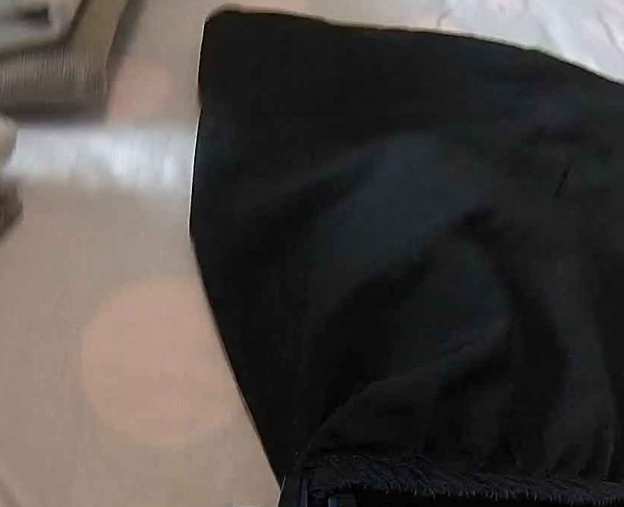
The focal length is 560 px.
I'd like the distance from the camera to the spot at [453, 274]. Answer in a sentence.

Its depth is about 0.226 m.

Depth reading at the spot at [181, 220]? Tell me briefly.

About 0.259 m.

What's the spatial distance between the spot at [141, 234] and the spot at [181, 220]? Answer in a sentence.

I'd say 0.020 m.

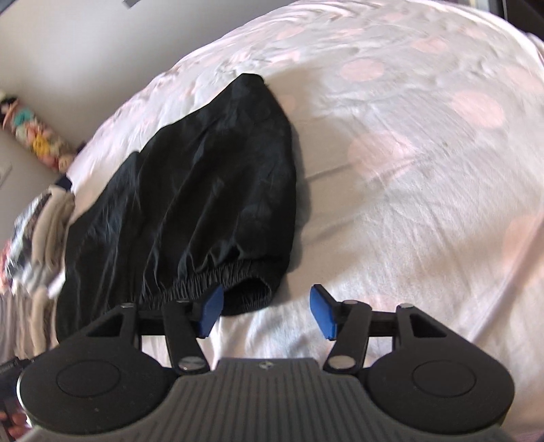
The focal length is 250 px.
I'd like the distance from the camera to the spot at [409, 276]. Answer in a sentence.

Its depth is about 0.162 m.

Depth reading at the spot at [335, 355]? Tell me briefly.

About 0.062 m.

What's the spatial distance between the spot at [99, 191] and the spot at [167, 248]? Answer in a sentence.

I'd say 0.387 m.

